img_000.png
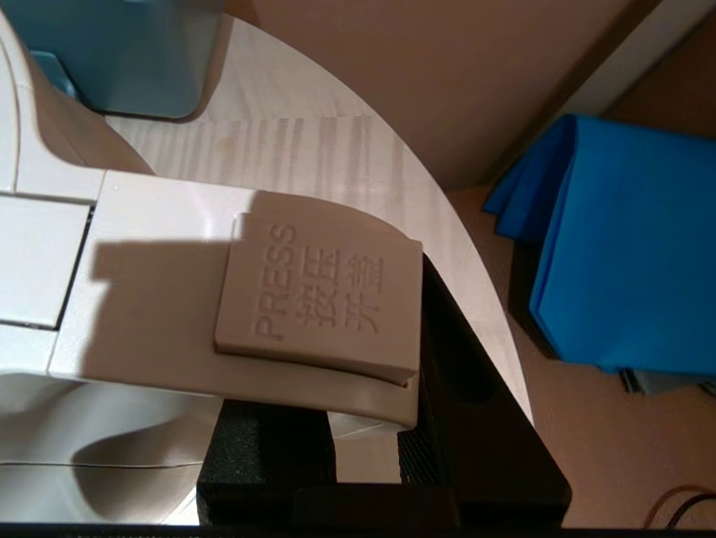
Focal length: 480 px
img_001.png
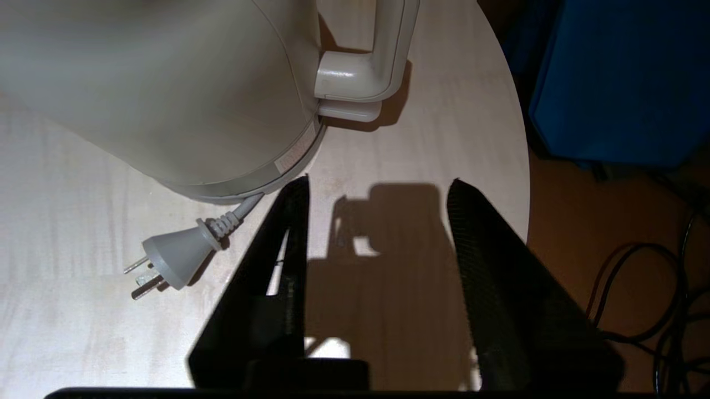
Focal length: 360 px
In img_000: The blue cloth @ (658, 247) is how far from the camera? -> It's roughly 493 mm from the lens.
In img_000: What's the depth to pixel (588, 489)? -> It's roughly 526 mm from the lens.
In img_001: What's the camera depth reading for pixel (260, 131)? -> Roughly 168 mm.
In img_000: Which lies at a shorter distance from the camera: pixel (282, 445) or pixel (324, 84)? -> It looks like pixel (282, 445) is nearer.
